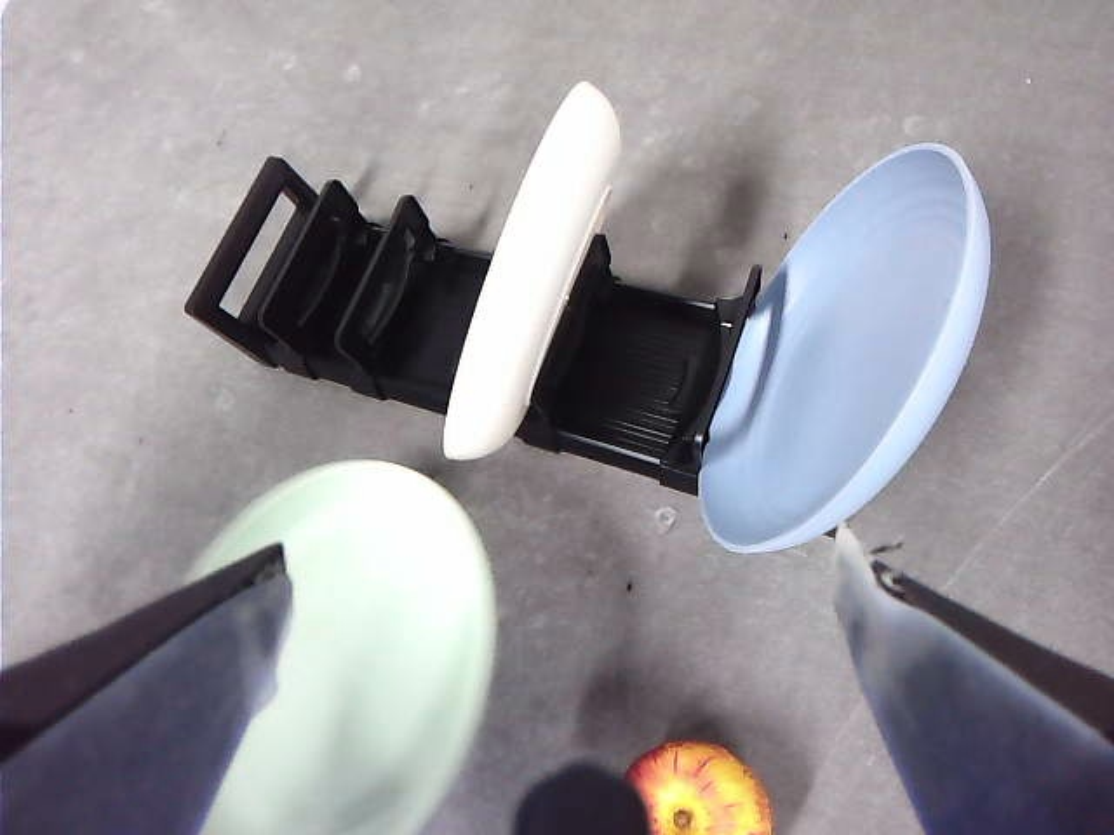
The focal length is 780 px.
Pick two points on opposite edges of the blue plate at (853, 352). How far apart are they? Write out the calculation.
Actual size ≈ 17.9 cm
Opposite edges: (752, 550), (952, 150)
Size in pixels = √((952 - 752)² + (550 - 150)²) = 447 px
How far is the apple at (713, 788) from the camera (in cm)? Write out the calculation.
Actual size ≈ 5.6 cm
Opposite edges: (634, 788), (763, 788)
Size in pixels = 763 - 634 = 129 px
Depth = focal length × actual size / size in pixels = 780 × 5.6 / 129 = 33.9 cm
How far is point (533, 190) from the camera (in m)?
0.31
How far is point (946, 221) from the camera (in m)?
0.32
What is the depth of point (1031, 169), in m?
0.47
